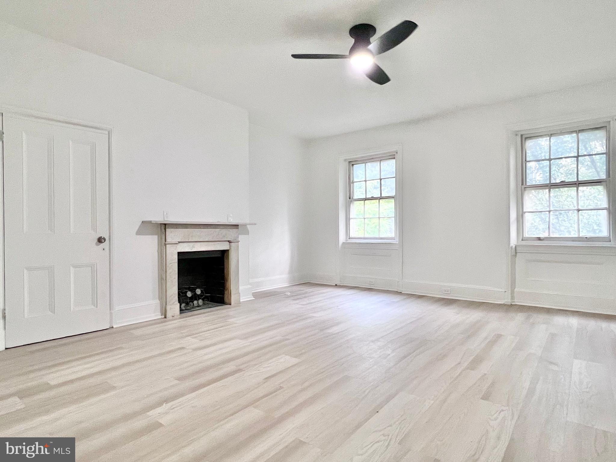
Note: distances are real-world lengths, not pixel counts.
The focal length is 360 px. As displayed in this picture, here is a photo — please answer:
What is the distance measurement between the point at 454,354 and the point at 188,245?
3.17 meters

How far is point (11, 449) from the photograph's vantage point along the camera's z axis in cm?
167

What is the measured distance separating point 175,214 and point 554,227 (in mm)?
4937

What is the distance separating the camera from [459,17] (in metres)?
3.05

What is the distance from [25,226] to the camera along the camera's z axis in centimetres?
322

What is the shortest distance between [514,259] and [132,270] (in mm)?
4928

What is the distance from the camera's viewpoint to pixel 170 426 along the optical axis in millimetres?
1840

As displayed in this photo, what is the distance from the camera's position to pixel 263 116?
18.5 ft

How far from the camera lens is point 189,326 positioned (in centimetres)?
383

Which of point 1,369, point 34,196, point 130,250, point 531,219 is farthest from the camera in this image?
point 531,219

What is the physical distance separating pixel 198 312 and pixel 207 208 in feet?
4.41

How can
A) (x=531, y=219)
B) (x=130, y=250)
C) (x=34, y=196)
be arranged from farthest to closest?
(x=531, y=219) → (x=130, y=250) → (x=34, y=196)

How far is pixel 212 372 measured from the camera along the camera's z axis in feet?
8.38

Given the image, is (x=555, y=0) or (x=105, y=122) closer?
(x=555, y=0)

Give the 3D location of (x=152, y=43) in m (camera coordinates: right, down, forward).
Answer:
(-1.50, -1.81, 3.46)

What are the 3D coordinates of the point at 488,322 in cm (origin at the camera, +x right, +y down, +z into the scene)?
(199, 101, 395)

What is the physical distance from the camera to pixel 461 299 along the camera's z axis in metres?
5.27

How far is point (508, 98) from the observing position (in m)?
4.86

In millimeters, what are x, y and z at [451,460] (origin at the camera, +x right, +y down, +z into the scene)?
(627, 1005, 1566)

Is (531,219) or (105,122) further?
(531,219)

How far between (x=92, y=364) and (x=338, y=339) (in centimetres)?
203

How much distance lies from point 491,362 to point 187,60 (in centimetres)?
403

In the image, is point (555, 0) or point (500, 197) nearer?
point (555, 0)
